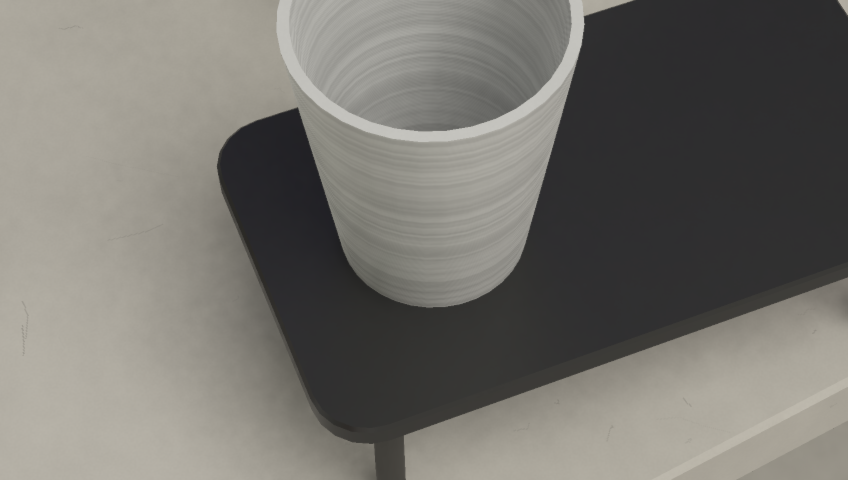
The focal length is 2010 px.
### how far is it the cup located at (431, 77) to the spot at (792, 475)
(in cm)
Approx. 76.9 cm

### In this picture, how far from the camera is the cup located at (431, 77) in cm?
Approx. 54.7 cm

### Please tell me the depth of the spot at (792, 475) as seen from the camera. (in cm)
Approx. 125.6 cm

### Does the gap between the lens and the spot at (655, 204) exceed 40 cm? Write 1 for yes and 0 for no.
1

